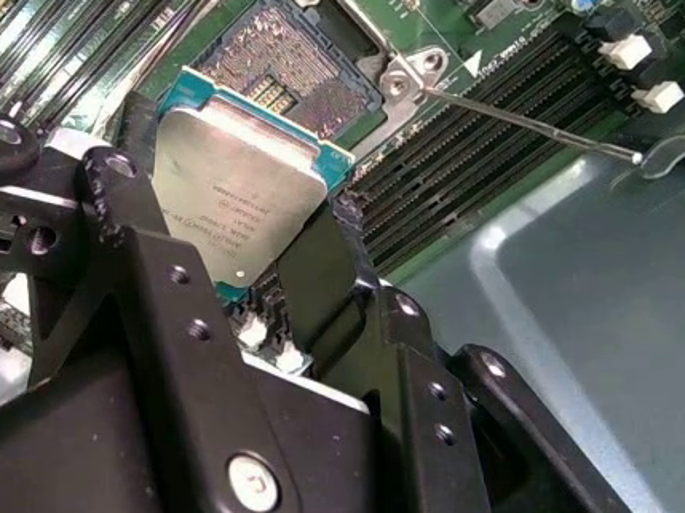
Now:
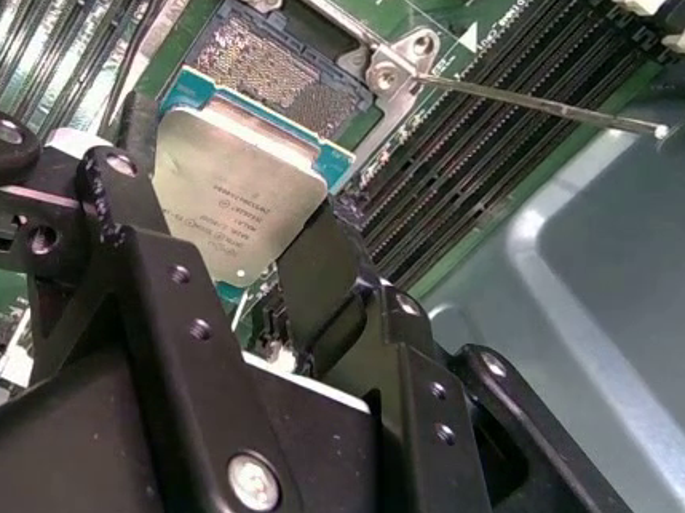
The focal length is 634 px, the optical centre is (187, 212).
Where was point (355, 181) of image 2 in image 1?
[349, 175]
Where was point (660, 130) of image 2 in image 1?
[636, 157]
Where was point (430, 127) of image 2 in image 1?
[424, 137]
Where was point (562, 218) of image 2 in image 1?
[521, 238]
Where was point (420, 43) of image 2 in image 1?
[430, 60]
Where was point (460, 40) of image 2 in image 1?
[465, 64]
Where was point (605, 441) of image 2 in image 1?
hidden
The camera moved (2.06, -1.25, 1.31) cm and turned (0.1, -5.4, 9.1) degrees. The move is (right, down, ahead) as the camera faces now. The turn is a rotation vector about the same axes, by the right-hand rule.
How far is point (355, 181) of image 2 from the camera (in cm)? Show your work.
Same point in image 1: (349, 175)
Lens distortion: small
Without the rotation = (349, 175) rotated by (-0.1, 5.4, -9.1) degrees = (406, 144)
Parallax in x = 406 − 355 = 51 px
Pixels from centre = 406 − 187 = 219 px
Depth = (focal length × move right − pixels from centre × move ahead) ÷ parallax = (634 × 2.06 − 219 × 1.31) ÷ 51 = (1306.04 − 286.89) ÷ 51 = 1019.15 ÷ 51 = 20.0 cm
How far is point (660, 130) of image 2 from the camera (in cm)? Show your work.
Same point in image 1: (636, 157)
Lens distortion: small
Without the rotation = (636, 157) rotated by (-0.1, 5.4, -9.1) degrees = (716, 73)
Parallax in y = 73 − 130 = -57 px
Pixels from centre = 73 − 212 = -139 px
Depth = (focal length × move down − pixels from centre × move ahead) ÷ parallax = (634 × (-1.25) − (-139) × 1.31) ÷ (-57) = (-792.5 − (-182.09)) ÷ (-57) = -610.41 ÷ (-57) = 10.7 cm
